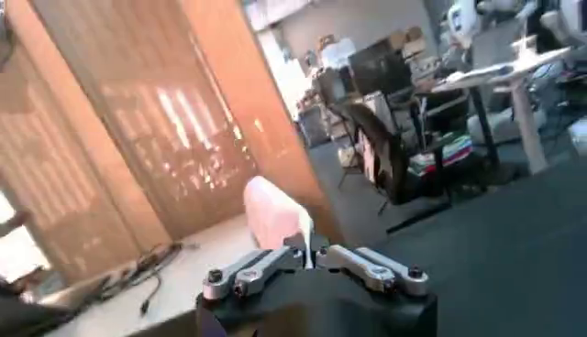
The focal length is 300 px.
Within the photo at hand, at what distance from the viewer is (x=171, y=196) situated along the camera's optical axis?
140.4cm

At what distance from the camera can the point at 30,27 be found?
126.3 centimetres

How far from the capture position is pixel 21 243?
147.8 cm

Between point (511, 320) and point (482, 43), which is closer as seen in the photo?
point (511, 320)

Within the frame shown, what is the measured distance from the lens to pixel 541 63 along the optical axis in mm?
1532

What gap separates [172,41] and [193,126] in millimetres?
360

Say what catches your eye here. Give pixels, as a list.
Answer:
- white cloth (273, 213)

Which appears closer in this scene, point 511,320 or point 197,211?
point 511,320

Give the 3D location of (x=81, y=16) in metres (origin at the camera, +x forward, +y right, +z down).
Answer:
(1.251, -0.877, -0.634)

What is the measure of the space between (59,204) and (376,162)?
179.2cm

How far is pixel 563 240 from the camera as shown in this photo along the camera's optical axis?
41.2 centimetres

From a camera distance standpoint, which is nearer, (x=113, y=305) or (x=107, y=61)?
(x=113, y=305)

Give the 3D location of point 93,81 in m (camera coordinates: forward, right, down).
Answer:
(1.300, -0.860, -0.381)

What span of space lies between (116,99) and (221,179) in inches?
22.49

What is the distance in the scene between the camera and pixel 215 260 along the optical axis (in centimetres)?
92.1

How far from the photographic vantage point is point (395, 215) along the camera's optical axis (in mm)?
2371

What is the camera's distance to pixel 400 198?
1759 millimetres

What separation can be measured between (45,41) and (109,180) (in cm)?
63.9
